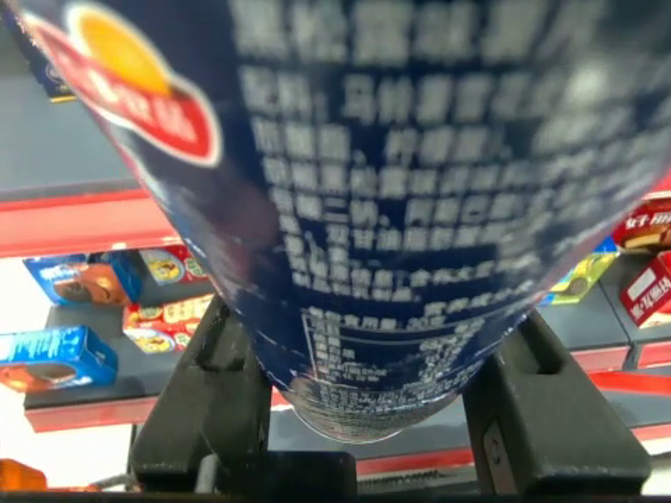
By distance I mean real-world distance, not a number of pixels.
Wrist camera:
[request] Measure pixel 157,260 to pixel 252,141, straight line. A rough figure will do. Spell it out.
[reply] Sixty-four centimetres
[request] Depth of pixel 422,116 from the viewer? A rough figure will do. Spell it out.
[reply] Three centimetres
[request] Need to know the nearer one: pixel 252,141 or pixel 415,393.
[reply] Pixel 252,141
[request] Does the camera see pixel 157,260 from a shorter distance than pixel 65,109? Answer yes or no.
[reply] No
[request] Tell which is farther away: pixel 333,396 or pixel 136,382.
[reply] Pixel 136,382
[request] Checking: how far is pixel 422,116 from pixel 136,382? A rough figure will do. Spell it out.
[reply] Sixty-eight centimetres
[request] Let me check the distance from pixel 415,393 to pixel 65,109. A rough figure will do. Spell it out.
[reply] Thirty-six centimetres
